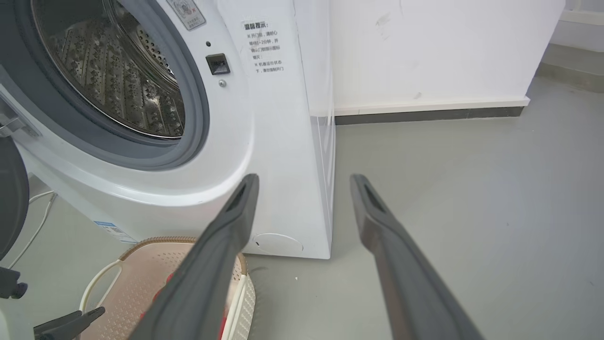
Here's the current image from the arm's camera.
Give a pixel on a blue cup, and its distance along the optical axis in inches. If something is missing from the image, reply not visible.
not visible
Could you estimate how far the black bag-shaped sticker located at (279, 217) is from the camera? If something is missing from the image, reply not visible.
not visible
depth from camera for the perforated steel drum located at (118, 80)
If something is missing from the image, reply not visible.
23.9 inches
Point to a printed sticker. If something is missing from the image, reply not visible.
(264, 47)
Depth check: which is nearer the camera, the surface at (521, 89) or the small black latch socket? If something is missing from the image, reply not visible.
the small black latch socket
